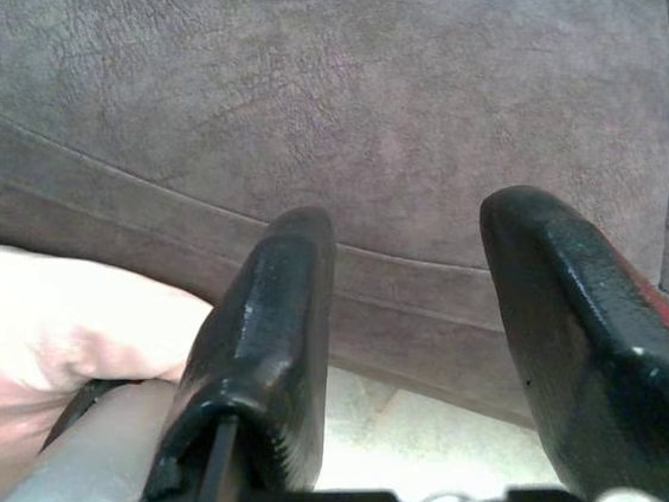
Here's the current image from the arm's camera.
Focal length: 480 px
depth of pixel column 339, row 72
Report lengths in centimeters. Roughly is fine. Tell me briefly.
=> Seen from the camera, pixel column 339, row 72 lies at a depth of 25 cm.
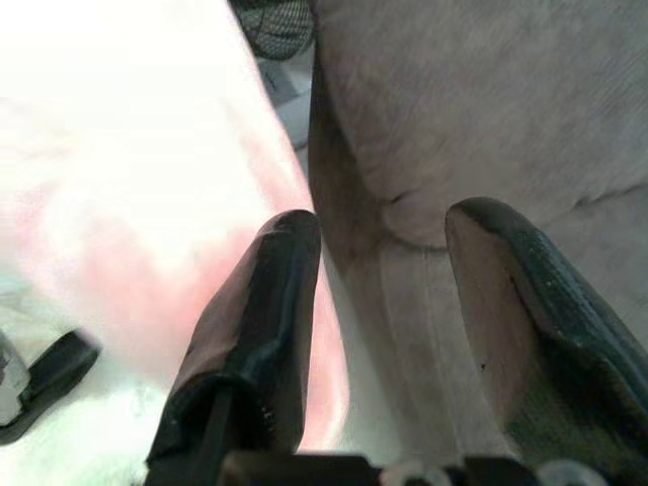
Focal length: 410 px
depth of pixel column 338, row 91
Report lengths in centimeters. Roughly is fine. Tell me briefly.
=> Seen from the camera, pixel column 338, row 91 lies at a depth of 26 cm.
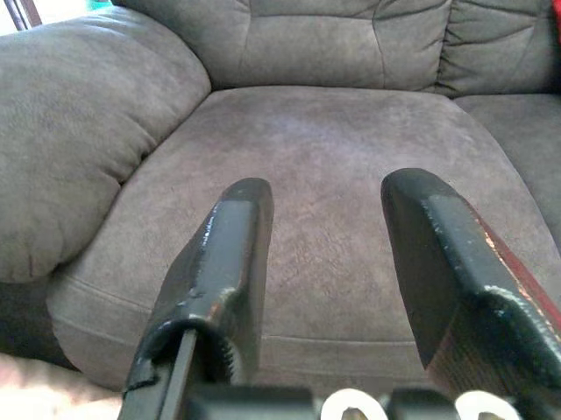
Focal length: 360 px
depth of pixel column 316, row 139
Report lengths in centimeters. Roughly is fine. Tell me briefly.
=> Seen from the camera, pixel column 316, row 139 lies at a depth of 45 cm.
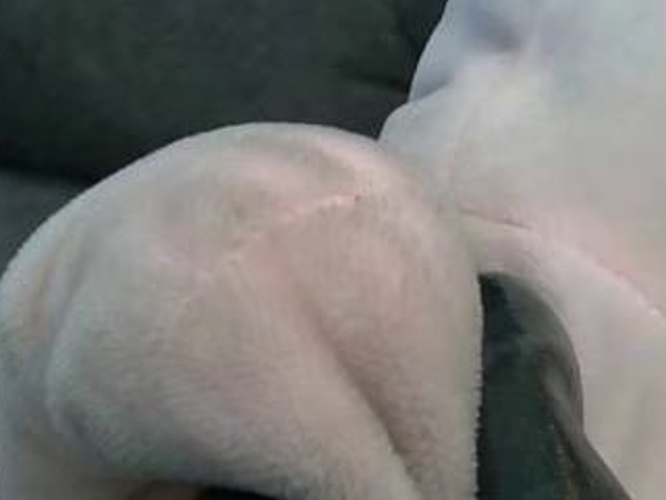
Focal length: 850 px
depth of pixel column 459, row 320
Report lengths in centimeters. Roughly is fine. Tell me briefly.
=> Seen from the camera, pixel column 459, row 320 lies at a depth of 6 cm.
